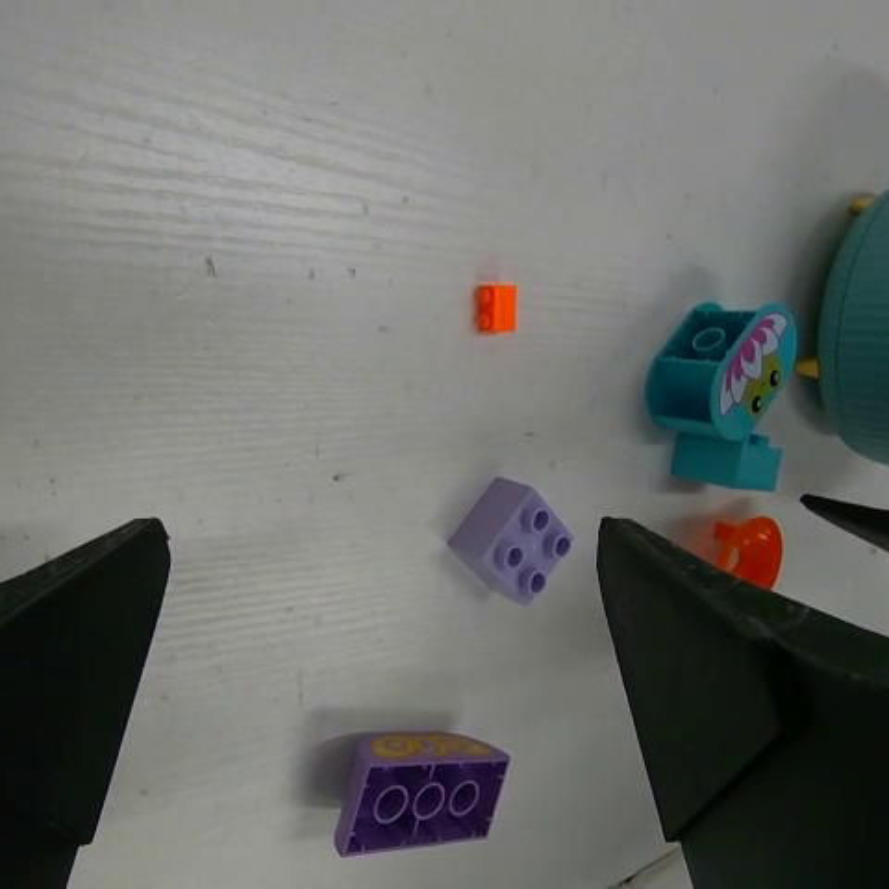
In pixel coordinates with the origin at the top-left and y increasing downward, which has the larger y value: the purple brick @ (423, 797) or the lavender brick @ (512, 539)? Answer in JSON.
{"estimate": "the purple brick"}
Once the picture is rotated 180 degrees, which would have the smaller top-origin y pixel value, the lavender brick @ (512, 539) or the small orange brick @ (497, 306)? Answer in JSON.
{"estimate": "the lavender brick"}
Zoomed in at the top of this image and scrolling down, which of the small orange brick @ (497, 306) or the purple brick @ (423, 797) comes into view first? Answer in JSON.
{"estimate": "the small orange brick"}
